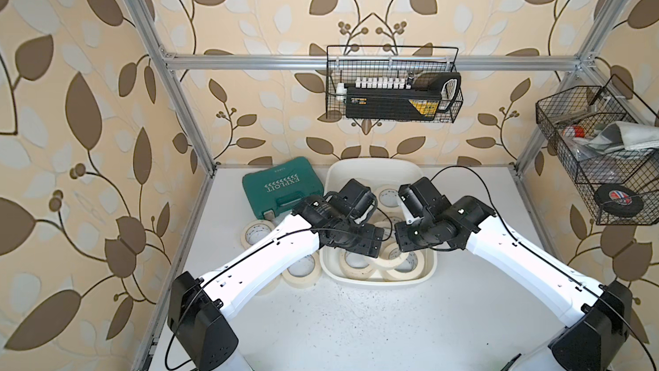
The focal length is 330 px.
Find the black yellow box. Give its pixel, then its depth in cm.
(431, 95), 84.9 cm
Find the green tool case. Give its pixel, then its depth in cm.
(264, 190), 110.6 cm
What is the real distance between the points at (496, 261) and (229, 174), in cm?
100.4
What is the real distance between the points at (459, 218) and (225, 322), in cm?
38.2
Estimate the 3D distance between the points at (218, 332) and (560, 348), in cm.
47.4
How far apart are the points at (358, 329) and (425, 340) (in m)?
0.177
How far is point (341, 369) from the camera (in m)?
0.802
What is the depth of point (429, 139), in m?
1.182
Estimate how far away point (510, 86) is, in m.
1.018
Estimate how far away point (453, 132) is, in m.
1.151
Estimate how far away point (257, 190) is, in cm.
112.0
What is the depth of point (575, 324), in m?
0.441
